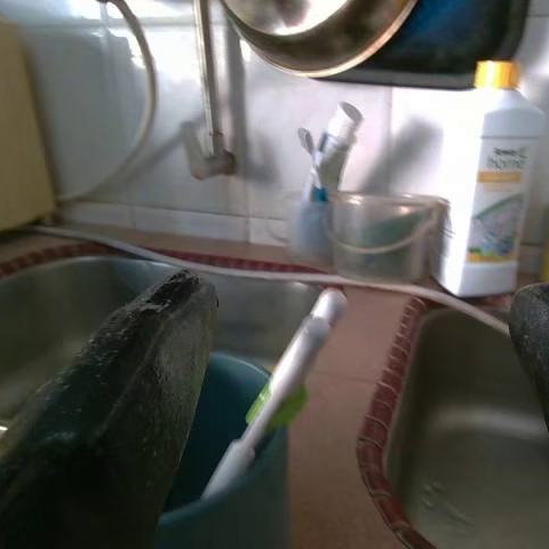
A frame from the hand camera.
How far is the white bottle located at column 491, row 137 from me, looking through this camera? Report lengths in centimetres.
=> Around 42.5 cm.
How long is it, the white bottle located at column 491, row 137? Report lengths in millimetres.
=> Around 228 mm.
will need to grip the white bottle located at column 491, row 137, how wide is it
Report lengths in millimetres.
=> Around 89 mm.
